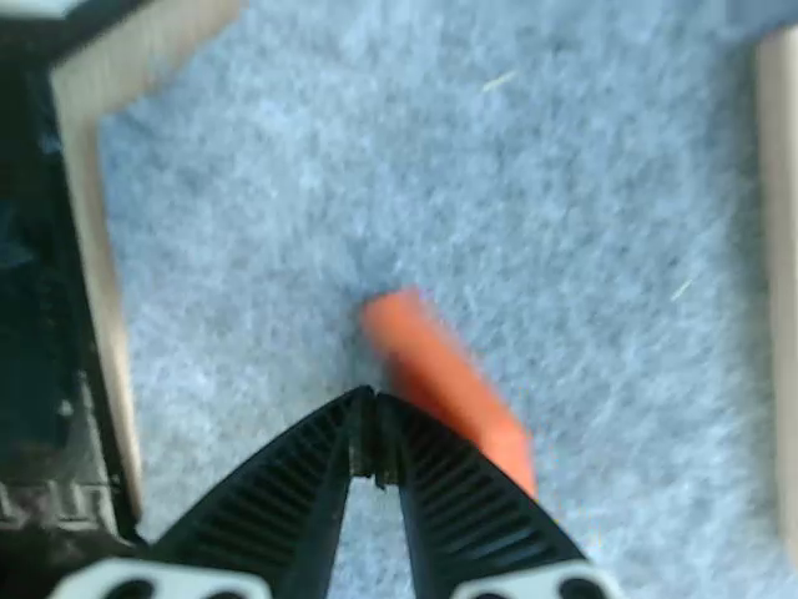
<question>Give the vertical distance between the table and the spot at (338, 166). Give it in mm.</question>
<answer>0 millimetres</answer>
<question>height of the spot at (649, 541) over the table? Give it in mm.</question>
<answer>0 millimetres</answer>
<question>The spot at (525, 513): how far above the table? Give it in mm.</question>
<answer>34 millimetres</answer>
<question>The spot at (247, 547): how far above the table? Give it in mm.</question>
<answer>40 millimetres</answer>
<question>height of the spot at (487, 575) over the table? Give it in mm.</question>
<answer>44 millimetres</answer>
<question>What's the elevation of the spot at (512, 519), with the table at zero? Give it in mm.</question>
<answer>34 millimetres</answer>
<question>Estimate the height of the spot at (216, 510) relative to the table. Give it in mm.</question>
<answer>34 millimetres</answer>
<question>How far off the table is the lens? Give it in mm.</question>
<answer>105 millimetres</answer>
